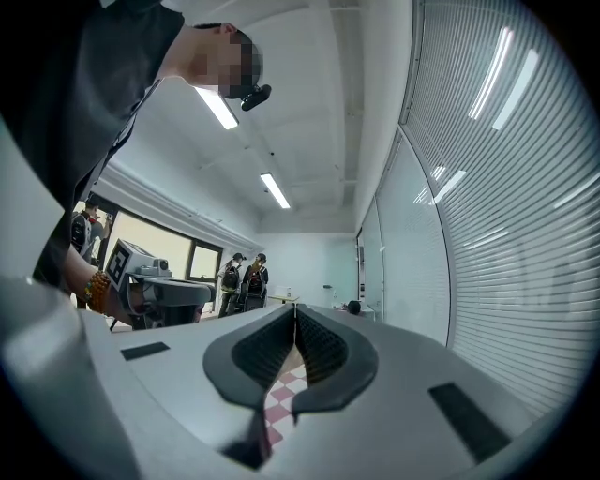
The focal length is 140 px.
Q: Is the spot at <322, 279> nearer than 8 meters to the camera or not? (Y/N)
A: Y.
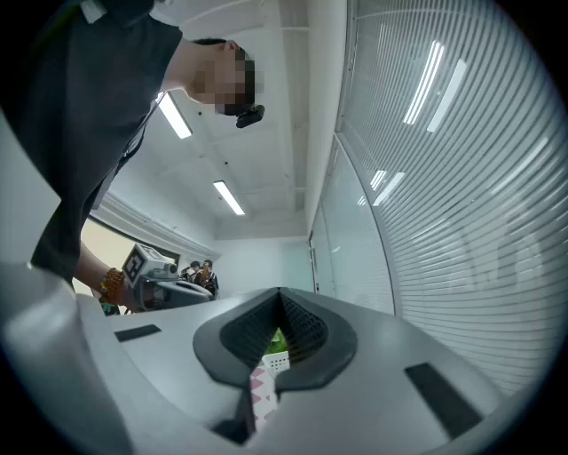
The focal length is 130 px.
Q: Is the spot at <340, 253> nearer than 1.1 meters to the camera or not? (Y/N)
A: N.
